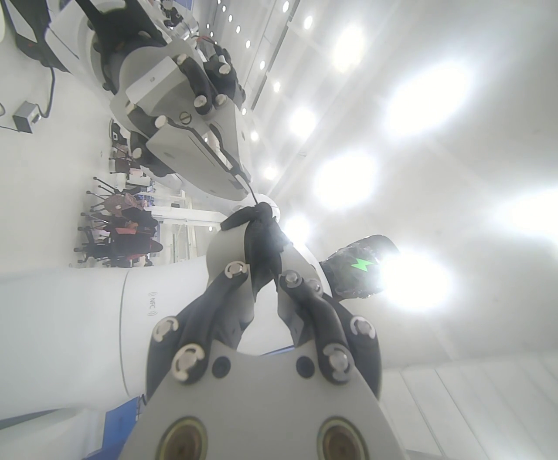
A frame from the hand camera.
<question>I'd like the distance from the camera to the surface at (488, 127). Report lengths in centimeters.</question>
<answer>284.3 centimeters from the camera.</answer>
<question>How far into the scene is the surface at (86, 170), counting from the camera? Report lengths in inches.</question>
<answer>About 123.9 inches from the camera.</answer>
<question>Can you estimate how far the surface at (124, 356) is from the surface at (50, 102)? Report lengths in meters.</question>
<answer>Approximately 3.028 meters.</answer>
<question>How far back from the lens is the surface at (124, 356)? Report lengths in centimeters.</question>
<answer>Its depth is about 27.6 centimeters.</answer>
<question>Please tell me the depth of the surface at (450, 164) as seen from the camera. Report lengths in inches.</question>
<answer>126.7 inches, roughly.</answer>
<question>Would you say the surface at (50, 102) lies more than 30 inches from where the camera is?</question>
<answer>yep</answer>
